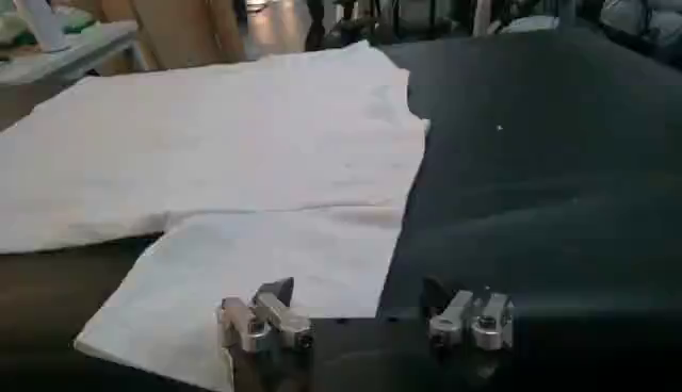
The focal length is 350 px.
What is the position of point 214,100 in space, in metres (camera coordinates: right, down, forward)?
(-0.201, -0.156, 0.541)

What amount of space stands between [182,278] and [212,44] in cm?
265.9

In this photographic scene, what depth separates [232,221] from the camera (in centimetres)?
30.6

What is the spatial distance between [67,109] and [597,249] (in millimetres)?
755

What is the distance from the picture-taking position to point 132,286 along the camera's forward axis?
25.6cm

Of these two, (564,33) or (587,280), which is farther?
(564,33)

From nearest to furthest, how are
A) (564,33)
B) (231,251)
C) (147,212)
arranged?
(231,251) < (147,212) < (564,33)

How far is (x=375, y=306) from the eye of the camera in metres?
0.226

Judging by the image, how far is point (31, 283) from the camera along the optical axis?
0.280m

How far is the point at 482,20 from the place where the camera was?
5.301 ft

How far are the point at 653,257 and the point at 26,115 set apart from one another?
840 mm

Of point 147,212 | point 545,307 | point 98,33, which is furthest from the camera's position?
point 98,33

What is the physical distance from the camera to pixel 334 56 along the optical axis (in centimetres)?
64.0

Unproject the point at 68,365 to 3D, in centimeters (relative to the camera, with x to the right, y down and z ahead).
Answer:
(-17.6, 10.5, 22.0)

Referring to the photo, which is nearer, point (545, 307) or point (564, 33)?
point (545, 307)

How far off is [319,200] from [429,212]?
98 millimetres

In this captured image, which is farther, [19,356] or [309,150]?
[309,150]

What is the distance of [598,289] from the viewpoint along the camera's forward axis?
0.723ft

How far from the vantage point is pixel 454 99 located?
459 millimetres

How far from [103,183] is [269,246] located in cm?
24.0

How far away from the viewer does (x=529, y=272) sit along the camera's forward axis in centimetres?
23.6

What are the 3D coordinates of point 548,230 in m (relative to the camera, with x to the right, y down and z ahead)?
(0.156, 0.023, 0.264)

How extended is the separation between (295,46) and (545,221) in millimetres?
3919
